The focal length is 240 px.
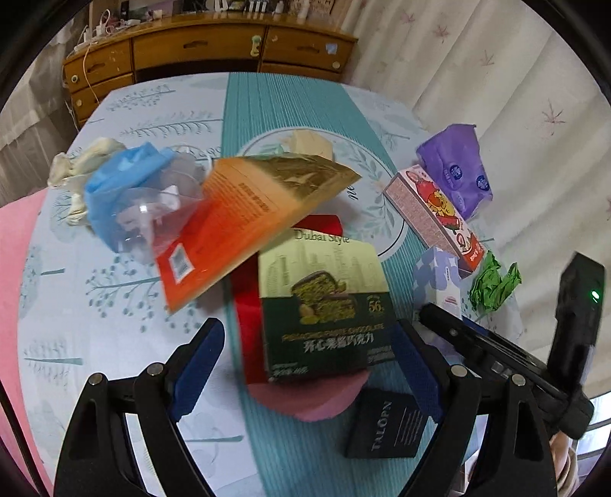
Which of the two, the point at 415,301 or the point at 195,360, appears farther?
the point at 415,301

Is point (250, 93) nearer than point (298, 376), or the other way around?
point (298, 376)

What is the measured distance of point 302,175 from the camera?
0.161 meters

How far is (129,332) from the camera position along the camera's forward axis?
0.430ft

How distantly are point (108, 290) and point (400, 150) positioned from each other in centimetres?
40.3

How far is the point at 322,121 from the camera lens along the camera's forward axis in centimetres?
29.5

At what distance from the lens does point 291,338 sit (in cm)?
12.4

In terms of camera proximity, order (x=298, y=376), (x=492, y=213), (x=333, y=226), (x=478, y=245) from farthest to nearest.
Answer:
(x=492, y=213) → (x=478, y=245) → (x=333, y=226) → (x=298, y=376)

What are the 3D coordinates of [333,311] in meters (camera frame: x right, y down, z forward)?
(0.017, 0.031, 0.136)

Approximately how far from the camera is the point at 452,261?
195mm

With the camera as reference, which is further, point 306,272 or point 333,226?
point 333,226

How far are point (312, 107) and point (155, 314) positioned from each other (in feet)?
1.125

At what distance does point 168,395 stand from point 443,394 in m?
0.093

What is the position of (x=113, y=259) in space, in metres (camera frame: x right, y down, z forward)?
(-0.159, 0.001, 0.148)

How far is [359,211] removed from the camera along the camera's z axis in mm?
233

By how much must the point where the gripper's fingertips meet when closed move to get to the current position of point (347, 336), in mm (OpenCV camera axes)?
(25, 11, 1)

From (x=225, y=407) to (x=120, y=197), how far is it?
156 millimetres

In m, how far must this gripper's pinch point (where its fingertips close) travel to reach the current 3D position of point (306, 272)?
0.030

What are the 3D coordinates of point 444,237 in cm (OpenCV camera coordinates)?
(14.4, -2.2, 21.1)

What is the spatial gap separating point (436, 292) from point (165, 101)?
0.418 m

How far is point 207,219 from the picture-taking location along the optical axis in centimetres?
14.9

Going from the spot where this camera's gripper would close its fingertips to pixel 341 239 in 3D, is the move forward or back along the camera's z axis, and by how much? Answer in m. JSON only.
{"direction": "forward", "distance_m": 0.035}

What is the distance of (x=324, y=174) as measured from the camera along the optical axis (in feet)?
0.531

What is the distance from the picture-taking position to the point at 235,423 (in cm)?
12.6

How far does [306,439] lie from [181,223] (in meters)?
0.176

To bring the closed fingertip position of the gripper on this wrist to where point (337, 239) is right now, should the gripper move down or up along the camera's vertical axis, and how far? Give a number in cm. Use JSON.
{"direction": "up", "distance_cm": 4.8}

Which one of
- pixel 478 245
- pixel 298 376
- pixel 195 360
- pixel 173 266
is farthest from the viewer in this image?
pixel 478 245
